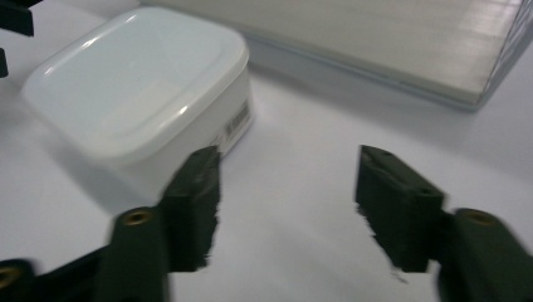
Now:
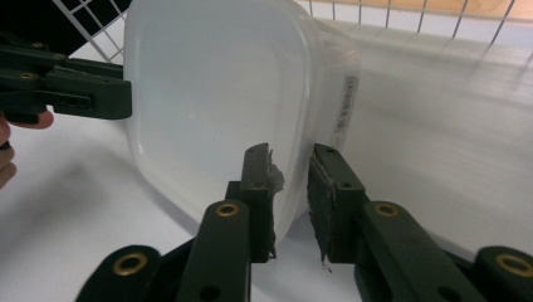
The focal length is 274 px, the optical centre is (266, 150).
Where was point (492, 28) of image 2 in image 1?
out of view
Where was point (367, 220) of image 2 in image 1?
on the gripper
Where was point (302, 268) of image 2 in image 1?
[290, 96]
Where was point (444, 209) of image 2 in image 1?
[387, 54]
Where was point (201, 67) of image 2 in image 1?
out of view
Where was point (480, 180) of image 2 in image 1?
[411, 40]
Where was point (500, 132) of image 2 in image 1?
[427, 18]
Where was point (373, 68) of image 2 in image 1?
out of view
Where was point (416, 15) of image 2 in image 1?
out of view
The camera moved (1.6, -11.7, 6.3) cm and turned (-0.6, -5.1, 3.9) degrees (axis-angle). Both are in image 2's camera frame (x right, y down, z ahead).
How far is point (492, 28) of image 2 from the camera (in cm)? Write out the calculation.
Match in image 1: out of view, so can't triangulate
Estimated depth ≈ 20.6 cm
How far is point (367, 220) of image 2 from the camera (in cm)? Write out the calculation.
Match in image 1: it moves with the camera, so can't triangulate
Estimated depth ≈ 6.5 cm
